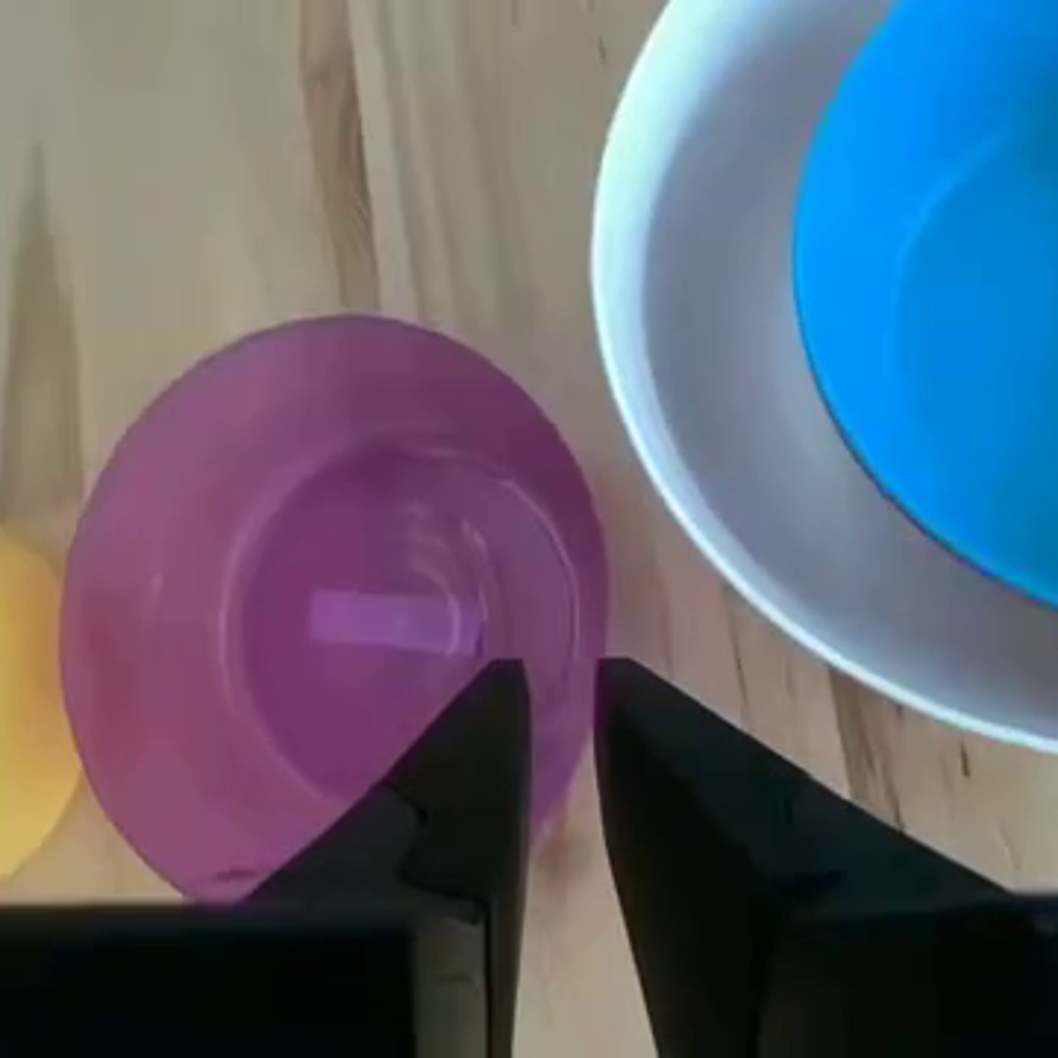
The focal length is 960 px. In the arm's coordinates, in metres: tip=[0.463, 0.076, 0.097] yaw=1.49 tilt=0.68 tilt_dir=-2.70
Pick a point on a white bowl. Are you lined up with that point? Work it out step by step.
White bowl: pixel (759, 589)
Where the gripper would land if lowered straight down: (709, 716)
Error right in the picture ≈ 0.018 m
Error up in the picture ≈ 0.016 m
Picture right, in the arm's axes = (cos(yaw), sin(yaw)) = (cos(1.49), sin(1.49)) = (0.081, 0.997)
Picture up, in the arm's axes = (-sin(yaw), cos(yaw)) = (-0.997, 0.081)
Move = error right · picture right + error up · picture up = 0.018 · (0.081, 0.997) + 0.016 · (-0.997, 0.081) = (-0.014, 0.019) m
Goal = tip + move = (0.463, 0.076) + (-0.014, 0.019) = (0.449, 0.095) m
Distance to move = √((-0.014)² + 0.019²) = 0.024 m
Lined up (within 0.02 m)? 0.024 ≥ 0.02, so no
